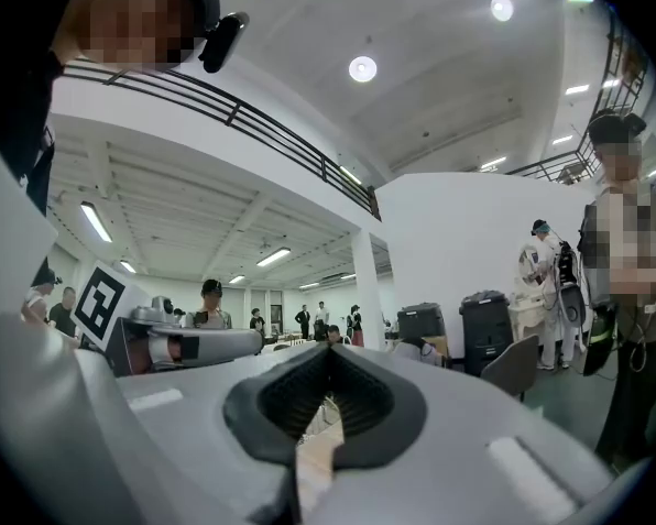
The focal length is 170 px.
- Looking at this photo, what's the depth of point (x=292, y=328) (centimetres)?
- 579.6 cm
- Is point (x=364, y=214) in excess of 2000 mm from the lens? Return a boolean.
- True
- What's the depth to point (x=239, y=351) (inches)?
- 5.1 in
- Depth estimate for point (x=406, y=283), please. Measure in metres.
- 2.830 m
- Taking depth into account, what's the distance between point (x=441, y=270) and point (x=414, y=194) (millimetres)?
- 1600 mm
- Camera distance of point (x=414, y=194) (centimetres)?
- 295.5 cm
